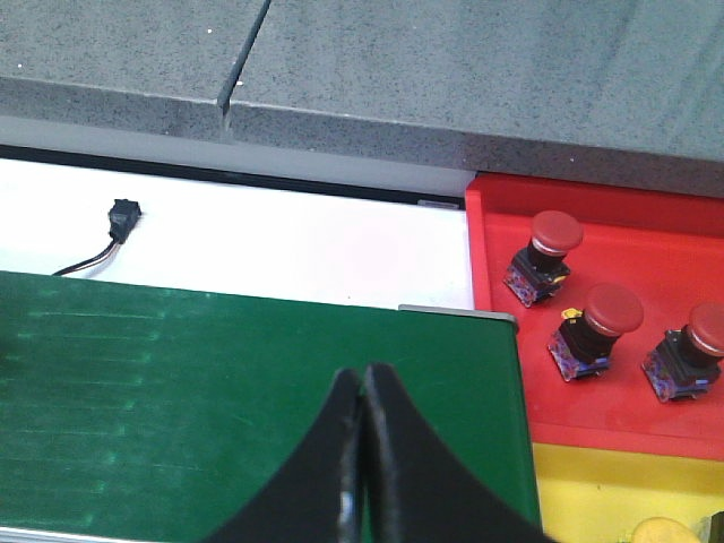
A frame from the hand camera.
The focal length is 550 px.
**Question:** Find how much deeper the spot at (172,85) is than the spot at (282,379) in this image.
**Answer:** About 13.9 cm

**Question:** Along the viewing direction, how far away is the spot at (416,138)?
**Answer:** About 46.3 cm

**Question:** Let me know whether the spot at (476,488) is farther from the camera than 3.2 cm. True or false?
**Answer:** True

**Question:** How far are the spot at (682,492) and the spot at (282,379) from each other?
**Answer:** About 26.9 cm

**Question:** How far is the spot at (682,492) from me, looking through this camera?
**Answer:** About 36.1 cm

